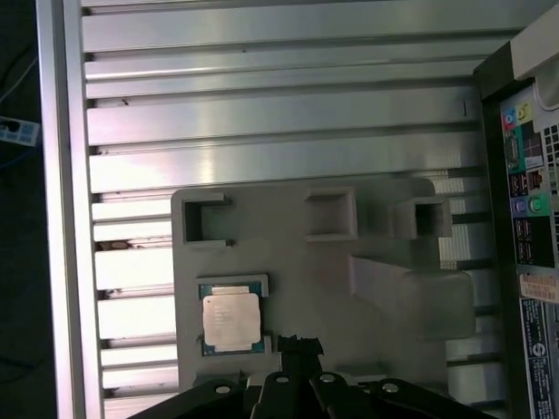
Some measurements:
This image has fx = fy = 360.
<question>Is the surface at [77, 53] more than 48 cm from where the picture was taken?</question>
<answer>no</answer>
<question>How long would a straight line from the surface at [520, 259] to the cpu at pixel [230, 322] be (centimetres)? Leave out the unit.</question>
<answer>23.2</answer>
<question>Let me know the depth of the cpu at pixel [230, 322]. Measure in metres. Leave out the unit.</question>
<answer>0.270</answer>
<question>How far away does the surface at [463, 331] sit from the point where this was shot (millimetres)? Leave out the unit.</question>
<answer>152</answer>
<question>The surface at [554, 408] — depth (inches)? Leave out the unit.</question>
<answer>11.0</answer>
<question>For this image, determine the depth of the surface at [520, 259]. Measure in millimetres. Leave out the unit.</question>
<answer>281</answer>
